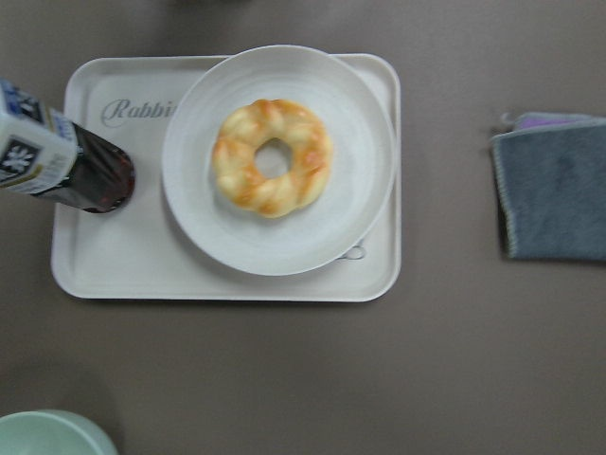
Q1. How far is the point at (371,300) from me, looking through this camera? Answer in inches. No need to be exact. Format: JSON
A1. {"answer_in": 15}

Q2. Is the distance from the camera to the point at (12,119) greater than the distance to the point at (209,31)? Format: JSON
A2. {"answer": false}

Q3. What's the z-distance of the point at (170,119) from the camera? Answer in inches. No need to be exact. Format: JSON
A3. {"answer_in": 16}

Q4. Is the point at (511,357) out past 20 in from the camera? Format: JSON
A4. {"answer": false}

Q5. Work out how far the point at (373,256) is from the camera's viewpoint. Answer in inches. No need to be exact. Format: JSON
A5. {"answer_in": 15}

Q6. Does the point at (507,41) lie beyond 7 in of the camera? Format: JSON
A6. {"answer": true}

Q7. Judging from the image, how far is the point at (371,300) from the point at (209,31)? Answer in inches. No need to be exact. Format: JSON
A7. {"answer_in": 11}

